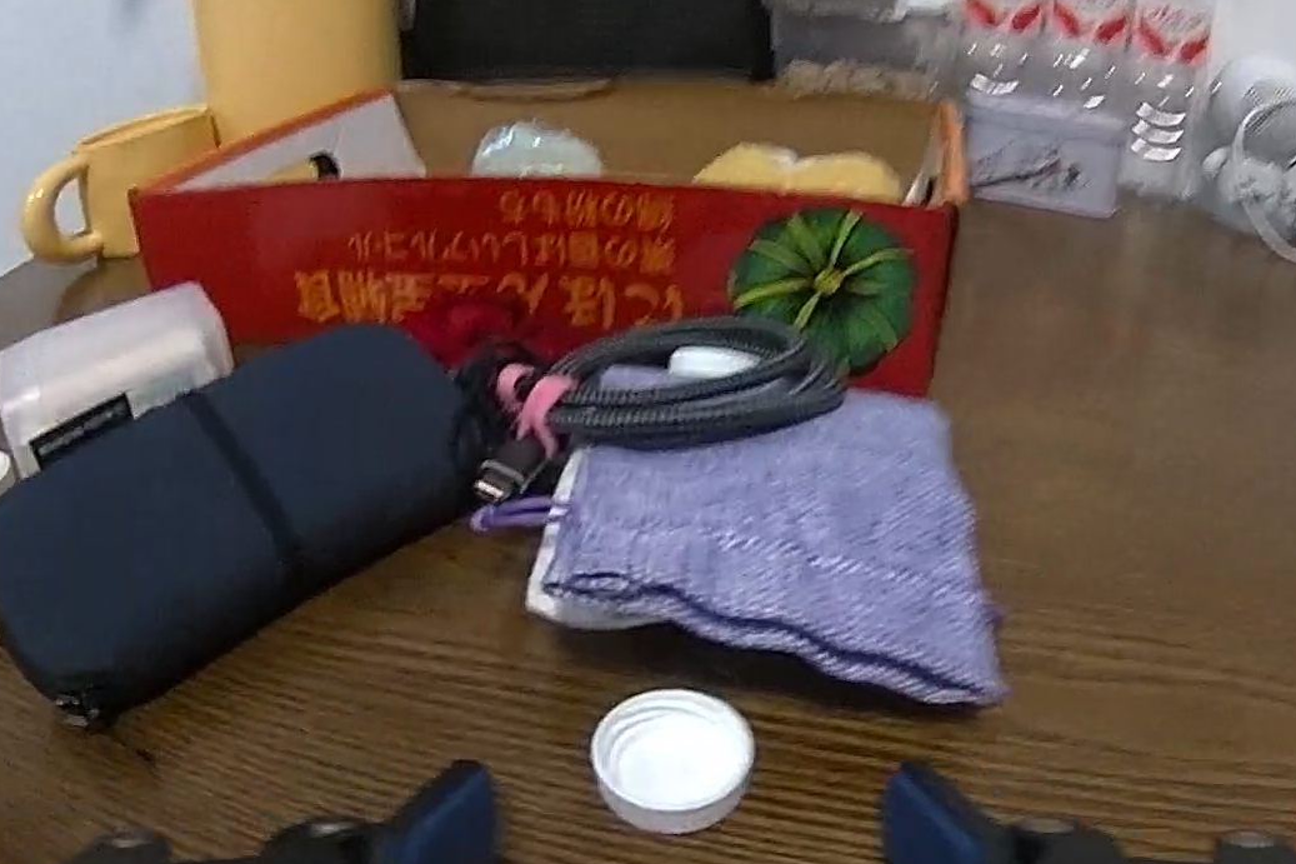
- The white bottle cap at (x=669, y=754) and the cardboard box at (x=384, y=241): which is further from the camera?
= cardboard box
- How wide should I open the fingers to get around the white bottle cap at (x=669, y=754), in millimetres? Just the number.
= 31
- how far the cardboard box at (x=384, y=241) from the white bottle cap at (x=669, y=754)
Answer in millimetres. Just the number.
= 228
